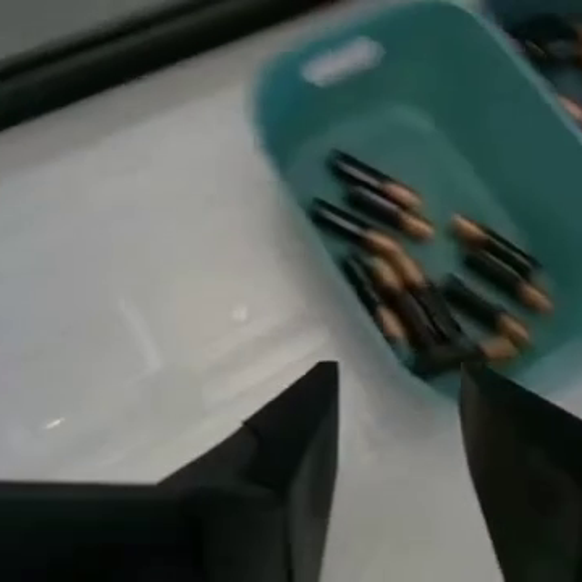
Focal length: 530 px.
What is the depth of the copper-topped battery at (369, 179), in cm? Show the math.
True size ≈ 4.6 cm
Opposite edges: (328, 159), (419, 205)
Size in the image = √((419 − 328)² + (205 − 159)²) = 102 px
Distance from the camera = focal length × true size ÷ size in the image = 530 × 4.6 ÷ 102 = 23.9 cm
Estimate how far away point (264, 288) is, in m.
0.230
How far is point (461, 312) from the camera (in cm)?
22.6
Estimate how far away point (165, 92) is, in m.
0.255
